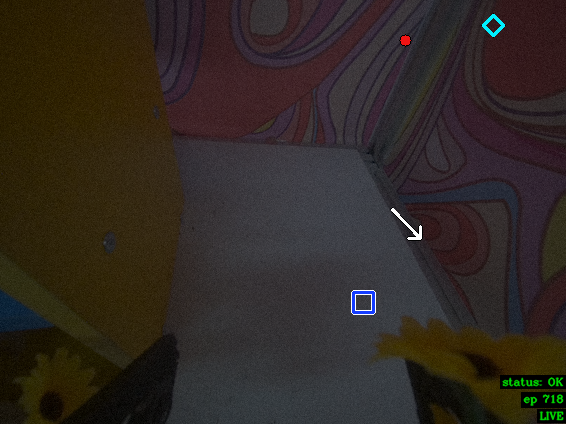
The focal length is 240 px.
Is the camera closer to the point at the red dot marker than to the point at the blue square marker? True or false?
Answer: false
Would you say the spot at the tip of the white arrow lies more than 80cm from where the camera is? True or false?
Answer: false
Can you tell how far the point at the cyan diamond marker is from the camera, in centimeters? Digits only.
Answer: 30.2
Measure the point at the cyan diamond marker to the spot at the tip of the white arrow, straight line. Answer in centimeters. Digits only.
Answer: 29.4
